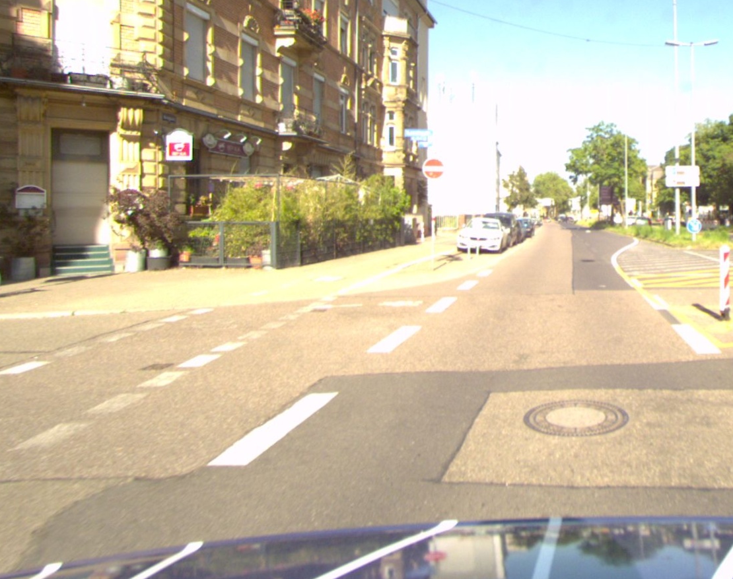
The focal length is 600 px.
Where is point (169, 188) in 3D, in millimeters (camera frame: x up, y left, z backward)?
(2802, 4836, -18249)

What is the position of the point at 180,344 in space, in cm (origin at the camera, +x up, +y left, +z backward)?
(-65, 218, -905)

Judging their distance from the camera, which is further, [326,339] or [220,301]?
[220,301]

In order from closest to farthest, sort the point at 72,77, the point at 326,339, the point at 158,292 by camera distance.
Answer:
1. the point at 326,339
2. the point at 158,292
3. the point at 72,77

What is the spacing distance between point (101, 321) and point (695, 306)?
957cm

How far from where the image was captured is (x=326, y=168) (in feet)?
92.2

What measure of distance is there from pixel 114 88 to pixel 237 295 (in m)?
6.72

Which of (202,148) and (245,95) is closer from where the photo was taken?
(202,148)

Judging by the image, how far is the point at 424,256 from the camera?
22.4 meters

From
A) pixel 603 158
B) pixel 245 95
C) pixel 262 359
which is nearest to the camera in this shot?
pixel 262 359

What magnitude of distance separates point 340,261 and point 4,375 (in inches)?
504

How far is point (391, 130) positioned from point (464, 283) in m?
24.6

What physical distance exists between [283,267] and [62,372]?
9986mm

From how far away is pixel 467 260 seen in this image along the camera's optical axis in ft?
70.1

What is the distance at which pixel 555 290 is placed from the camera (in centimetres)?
1274

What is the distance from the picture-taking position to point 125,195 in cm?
1736

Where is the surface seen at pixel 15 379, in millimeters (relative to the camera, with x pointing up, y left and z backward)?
(-845, 3363, -7817)

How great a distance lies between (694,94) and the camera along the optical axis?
73.6 ft

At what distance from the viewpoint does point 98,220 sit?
18.2 m

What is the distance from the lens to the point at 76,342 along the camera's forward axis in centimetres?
956

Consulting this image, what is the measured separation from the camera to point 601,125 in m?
60.1

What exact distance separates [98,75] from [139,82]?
2.72 ft

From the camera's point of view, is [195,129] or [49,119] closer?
[49,119]
